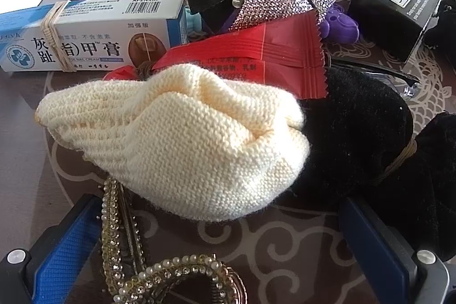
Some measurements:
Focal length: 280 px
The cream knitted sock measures 4.3 cm across.
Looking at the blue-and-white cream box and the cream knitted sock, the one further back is the blue-and-white cream box.
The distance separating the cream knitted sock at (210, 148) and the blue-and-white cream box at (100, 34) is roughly 11.4 cm.
